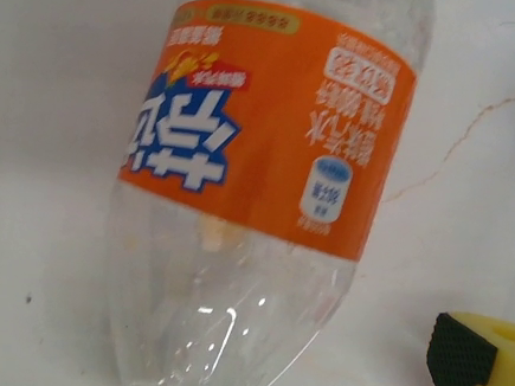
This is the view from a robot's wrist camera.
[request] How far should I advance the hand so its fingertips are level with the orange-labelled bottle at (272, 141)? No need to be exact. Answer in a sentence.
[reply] The orange-labelled bottle at (272, 141) lies ahead of the gripper tips, along the gripper axis, by 22 millimetres.
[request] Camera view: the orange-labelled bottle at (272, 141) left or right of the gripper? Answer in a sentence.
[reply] Compared with the jaws, the orange-labelled bottle at (272, 141) is off to the right.
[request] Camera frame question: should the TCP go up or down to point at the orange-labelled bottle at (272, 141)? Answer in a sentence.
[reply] To be aimed dead at the orange-labelled bottle at (272, 141), I should move in my camera view up.
